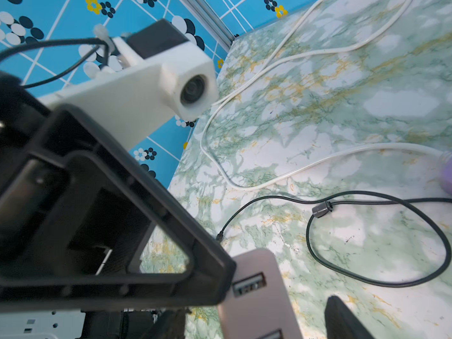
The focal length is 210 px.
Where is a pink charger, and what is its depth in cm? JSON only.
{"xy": [262, 336], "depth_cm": 7.0}
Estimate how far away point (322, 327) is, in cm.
24.7
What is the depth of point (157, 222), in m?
0.074
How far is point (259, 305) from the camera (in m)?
0.072
